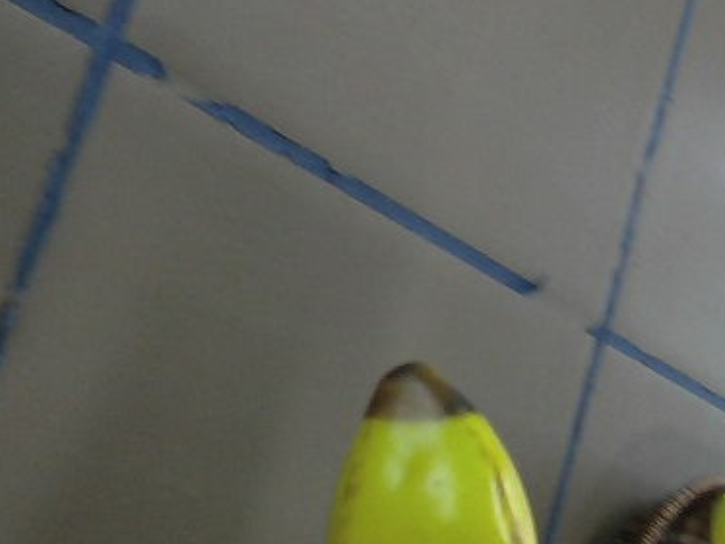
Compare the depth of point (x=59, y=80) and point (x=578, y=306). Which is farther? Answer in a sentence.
Depth comparison of point (x=59, y=80) and point (x=578, y=306): the farther is point (x=578, y=306).
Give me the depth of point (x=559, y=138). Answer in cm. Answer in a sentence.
The z-distance from the camera to point (x=559, y=138) is 57.1 cm.
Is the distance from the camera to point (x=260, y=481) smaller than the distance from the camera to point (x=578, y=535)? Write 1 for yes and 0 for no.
1
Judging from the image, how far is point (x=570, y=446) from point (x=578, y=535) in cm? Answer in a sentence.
Point (x=570, y=446) and point (x=578, y=535) are 6.7 cm apart.
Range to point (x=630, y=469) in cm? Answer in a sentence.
From the lens, point (x=630, y=469) is about 66.9 cm away.
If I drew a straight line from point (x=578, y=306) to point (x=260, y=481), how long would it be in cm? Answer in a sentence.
The distance of point (x=578, y=306) from point (x=260, y=481) is about 26.6 cm.
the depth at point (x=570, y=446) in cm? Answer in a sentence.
In camera coordinates, point (x=570, y=446) has a depth of 61.4 cm.
